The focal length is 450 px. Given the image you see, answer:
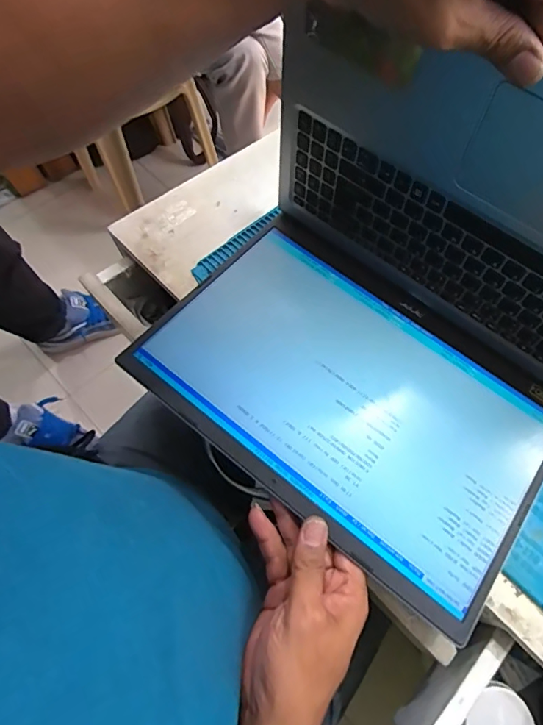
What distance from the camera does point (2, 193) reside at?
1646 millimetres

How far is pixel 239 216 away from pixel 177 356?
178mm

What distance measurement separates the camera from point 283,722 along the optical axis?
0.290 metres

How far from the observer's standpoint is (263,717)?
11.70 inches

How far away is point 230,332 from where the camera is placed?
0.436m

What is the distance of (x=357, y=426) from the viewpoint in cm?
38.8

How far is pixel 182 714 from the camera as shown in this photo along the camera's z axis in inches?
11.01

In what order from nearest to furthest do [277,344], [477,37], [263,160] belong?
1. [477,37]
2. [277,344]
3. [263,160]

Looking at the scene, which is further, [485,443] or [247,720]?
[485,443]

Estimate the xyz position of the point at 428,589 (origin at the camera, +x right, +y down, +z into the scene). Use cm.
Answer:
(12.2, 16.7, 32.9)

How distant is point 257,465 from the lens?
15.14 inches

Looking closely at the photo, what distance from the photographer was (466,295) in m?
0.372

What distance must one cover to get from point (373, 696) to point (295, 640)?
871 millimetres

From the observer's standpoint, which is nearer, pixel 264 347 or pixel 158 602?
pixel 158 602

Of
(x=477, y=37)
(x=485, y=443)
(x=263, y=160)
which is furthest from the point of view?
(x=263, y=160)

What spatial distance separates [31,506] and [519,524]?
0.351 metres

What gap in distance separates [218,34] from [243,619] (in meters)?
0.382

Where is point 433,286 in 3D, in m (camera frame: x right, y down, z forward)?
(0.154, -0.072, 0.392)

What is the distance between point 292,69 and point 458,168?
0.503 feet

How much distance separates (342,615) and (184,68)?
35.9cm

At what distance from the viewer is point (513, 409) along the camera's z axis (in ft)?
1.240

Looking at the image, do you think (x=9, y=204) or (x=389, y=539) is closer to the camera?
(x=389, y=539)

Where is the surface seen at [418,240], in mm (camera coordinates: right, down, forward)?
(133, -108, 370)
